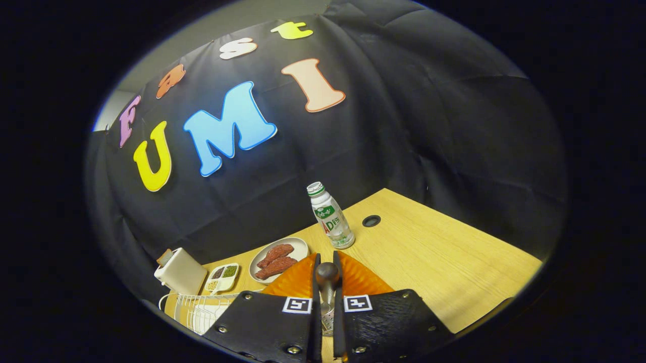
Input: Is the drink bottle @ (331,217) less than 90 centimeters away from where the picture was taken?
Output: Yes
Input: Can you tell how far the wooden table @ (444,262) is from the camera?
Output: Approx. 21 centimeters
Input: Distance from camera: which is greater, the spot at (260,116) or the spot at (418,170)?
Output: The spot at (418,170)
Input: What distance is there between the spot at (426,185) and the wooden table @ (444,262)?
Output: Approx. 56 centimeters
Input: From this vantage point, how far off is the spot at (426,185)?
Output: Approx. 68 centimeters
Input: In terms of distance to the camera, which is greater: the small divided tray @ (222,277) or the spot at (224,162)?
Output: The spot at (224,162)
